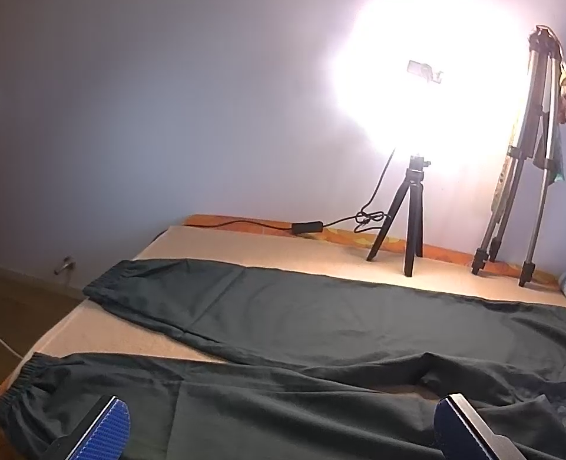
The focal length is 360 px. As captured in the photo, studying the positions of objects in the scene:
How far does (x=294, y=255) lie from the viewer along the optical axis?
2.042 feet

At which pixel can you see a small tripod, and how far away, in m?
[413, 230], 0.554 m

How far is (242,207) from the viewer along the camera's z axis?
76.3 centimetres

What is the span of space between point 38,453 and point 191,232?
1.674 feet

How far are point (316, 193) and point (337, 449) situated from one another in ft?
1.680

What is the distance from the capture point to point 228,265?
0.571 metres

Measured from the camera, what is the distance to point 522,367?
0.362m

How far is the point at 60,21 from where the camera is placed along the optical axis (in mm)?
679

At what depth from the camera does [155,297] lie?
47.7cm

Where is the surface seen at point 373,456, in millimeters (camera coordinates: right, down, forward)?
(81, 193, 262)

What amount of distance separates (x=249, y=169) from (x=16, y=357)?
82.5 cm

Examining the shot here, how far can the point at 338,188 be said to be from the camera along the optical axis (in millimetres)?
694

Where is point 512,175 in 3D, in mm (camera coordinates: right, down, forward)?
(400, -113, 544)

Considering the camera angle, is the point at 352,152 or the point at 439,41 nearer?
the point at 439,41

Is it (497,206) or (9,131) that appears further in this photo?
(9,131)

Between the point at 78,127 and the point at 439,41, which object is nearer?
the point at 439,41

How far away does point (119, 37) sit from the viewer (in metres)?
0.675

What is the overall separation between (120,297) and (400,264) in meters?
0.458

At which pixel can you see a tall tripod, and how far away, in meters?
[540,154], 0.501 meters
